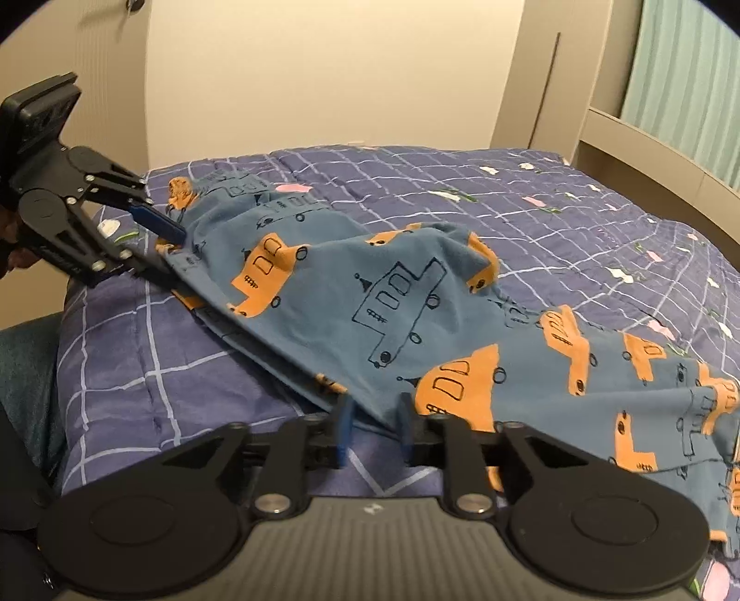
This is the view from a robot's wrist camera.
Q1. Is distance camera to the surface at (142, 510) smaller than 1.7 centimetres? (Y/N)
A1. N

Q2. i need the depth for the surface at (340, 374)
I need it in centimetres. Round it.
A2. 18 centimetres

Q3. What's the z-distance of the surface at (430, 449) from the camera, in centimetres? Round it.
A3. 9 centimetres

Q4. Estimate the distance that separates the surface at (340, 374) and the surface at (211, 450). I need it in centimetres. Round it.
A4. 11 centimetres

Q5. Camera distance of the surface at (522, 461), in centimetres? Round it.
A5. 7 centimetres

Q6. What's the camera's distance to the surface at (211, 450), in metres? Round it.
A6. 0.07 metres

